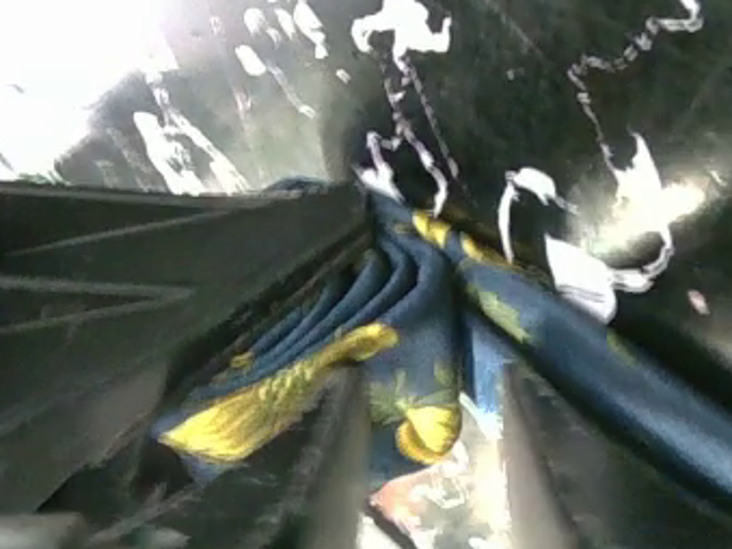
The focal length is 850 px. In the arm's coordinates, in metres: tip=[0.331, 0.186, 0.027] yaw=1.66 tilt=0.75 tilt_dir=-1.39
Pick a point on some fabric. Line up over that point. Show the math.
Fabric: pixel (430, 312)
Spot straight below the gripper: (484, 327)
Error right in the picture ≈ -0.007 m
Error up in the picture ≈ 0.004 m
Picture right, in the arm's axes = (cos(yaw), sin(yaw)) = (cos(1.66), sin(1.66)) = (-0.089, 0.996)
Picture up, in the arm's axes = (-sin(yaw), cos(yaw)) = (-0.996, -0.089)
Move = error right × picture right + error up × picture up = -0.007 × (-0.089, 0.996) + 0.004 × (-0.996, -0.089) = (-0.003, -0.007) m
Target = tip + move = (0.331, 0.186) + (-0.003, -0.007) = (0.328, 0.179) m
Length of the move = √((-0.003)² + (-0.007)²) = 0.008 m
Lined up before the move (within 0.02 m)? 0.008 < 0.02, so yes
